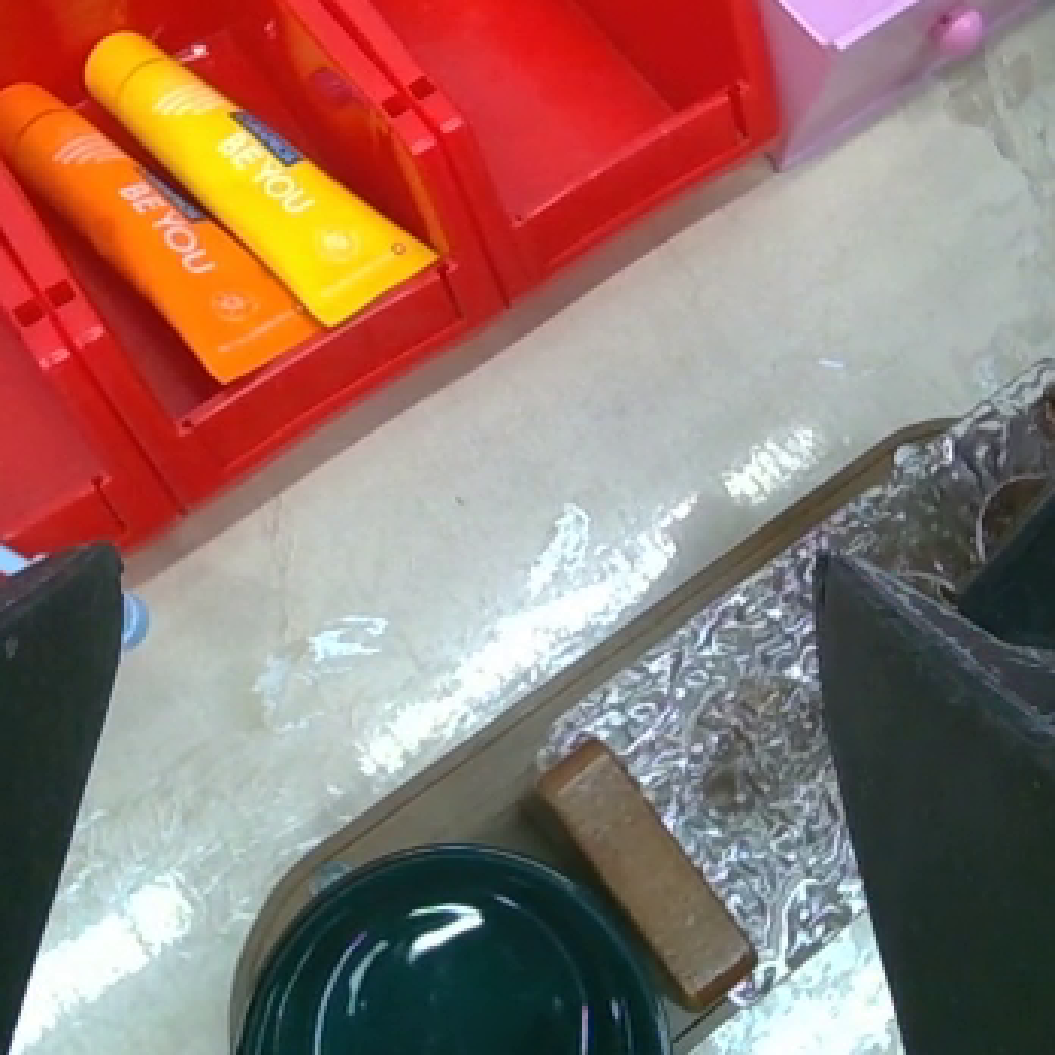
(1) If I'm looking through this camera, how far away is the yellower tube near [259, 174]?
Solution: ~0.389 metres.
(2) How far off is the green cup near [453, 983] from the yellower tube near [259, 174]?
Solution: ~0.249 metres.
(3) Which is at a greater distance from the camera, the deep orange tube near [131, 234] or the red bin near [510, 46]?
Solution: The red bin.
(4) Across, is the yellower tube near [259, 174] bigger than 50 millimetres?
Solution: No.
